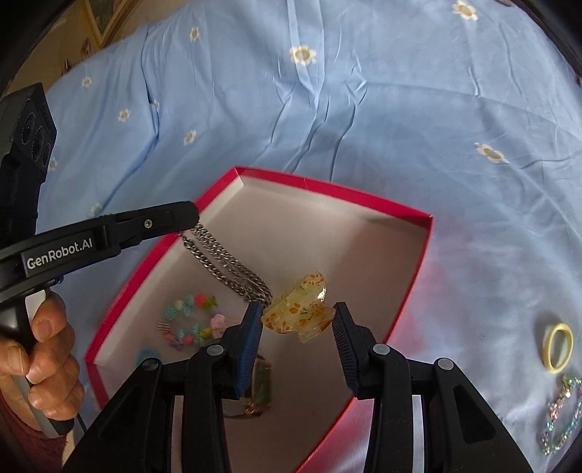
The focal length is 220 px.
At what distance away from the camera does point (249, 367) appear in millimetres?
78

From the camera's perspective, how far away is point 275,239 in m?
0.192

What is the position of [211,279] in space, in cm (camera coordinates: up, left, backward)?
(-2.6, 7.3, -18.4)

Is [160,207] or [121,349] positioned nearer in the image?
[160,207]

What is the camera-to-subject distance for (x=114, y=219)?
0.247 ft

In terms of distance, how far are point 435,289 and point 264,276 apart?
0.128 m

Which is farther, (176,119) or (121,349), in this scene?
(176,119)

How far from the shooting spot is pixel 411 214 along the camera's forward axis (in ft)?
0.481

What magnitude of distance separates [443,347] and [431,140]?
22.7 cm

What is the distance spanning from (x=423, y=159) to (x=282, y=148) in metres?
0.206

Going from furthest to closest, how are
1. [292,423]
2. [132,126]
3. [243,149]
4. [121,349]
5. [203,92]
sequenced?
[132,126]
[203,92]
[243,149]
[121,349]
[292,423]

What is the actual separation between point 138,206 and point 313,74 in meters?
0.395

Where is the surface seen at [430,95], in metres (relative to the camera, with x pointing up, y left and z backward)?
(0.226, -0.197, -0.225)

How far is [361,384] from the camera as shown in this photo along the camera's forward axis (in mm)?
63

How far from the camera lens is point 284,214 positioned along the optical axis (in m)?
0.206

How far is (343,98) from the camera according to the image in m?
0.290

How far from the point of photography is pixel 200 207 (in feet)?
0.716
